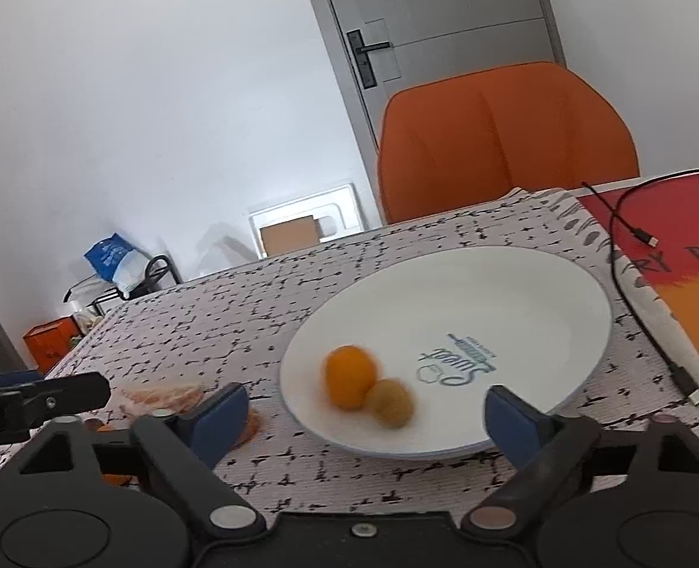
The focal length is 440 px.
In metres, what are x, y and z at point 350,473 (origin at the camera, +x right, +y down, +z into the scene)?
(0.000, 0.102, 0.224)

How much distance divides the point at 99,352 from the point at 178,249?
154.6 cm

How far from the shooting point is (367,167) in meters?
1.683

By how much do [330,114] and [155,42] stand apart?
830mm

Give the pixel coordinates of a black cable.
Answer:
(685, 380)

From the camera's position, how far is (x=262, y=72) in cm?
156.0

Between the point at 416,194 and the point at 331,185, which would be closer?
the point at 416,194

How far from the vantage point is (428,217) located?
1.738 ft

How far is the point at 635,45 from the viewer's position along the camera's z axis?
0.864 m

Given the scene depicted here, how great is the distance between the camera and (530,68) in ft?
2.332

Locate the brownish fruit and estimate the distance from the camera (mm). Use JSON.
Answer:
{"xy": [392, 402], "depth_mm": 231}

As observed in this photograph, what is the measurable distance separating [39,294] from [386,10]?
234.8cm

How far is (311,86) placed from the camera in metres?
1.572

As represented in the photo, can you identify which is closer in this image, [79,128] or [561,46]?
[561,46]

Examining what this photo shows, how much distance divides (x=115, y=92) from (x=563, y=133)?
5.890 feet

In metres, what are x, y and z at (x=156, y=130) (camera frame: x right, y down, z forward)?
(-0.834, -0.658, 1.702)

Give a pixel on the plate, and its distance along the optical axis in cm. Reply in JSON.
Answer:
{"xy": [558, 284], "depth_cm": 26.8}

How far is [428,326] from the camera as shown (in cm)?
31.4

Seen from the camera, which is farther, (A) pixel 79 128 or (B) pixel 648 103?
(A) pixel 79 128

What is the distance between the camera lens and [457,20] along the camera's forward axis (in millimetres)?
1390
